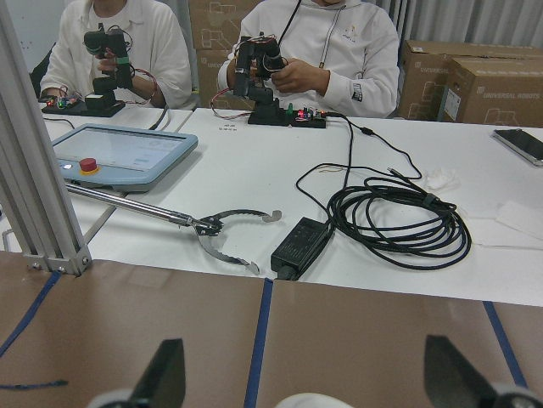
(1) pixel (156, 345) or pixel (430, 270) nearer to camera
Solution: Pixel (156, 345).
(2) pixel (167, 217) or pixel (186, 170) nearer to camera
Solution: Pixel (167, 217).
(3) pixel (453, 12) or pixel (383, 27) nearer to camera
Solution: Pixel (383, 27).
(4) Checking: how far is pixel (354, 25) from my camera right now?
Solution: Approx. 123.4 centimeters.
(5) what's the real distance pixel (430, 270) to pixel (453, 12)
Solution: Approx. 285.9 centimeters.
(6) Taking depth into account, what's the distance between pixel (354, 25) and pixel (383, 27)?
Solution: Approx. 9.7 centimeters.
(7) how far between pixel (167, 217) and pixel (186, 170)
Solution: Approx. 20.1 centimeters.
